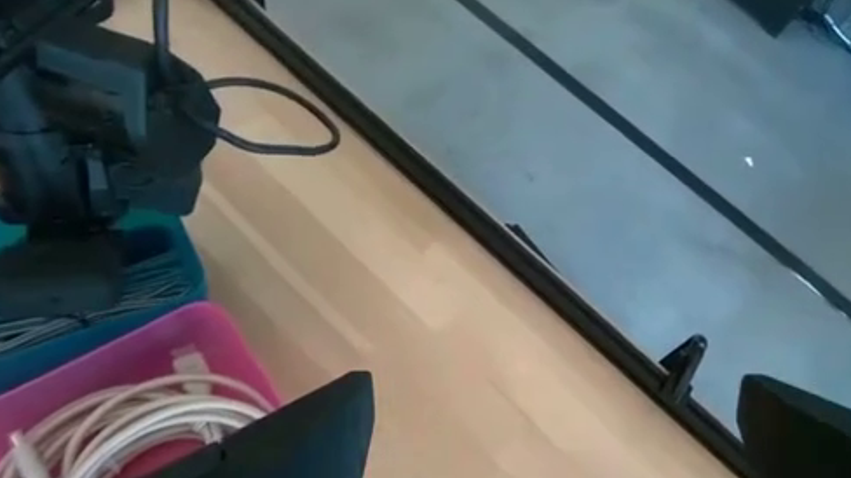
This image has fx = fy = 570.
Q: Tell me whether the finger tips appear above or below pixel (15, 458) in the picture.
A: above
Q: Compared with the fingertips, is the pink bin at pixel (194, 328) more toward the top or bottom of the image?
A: top
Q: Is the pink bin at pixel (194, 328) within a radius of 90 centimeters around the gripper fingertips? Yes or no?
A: yes
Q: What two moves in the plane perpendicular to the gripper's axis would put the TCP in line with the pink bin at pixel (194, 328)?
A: 23.8 centimeters to the left / 10.7 centimeters down
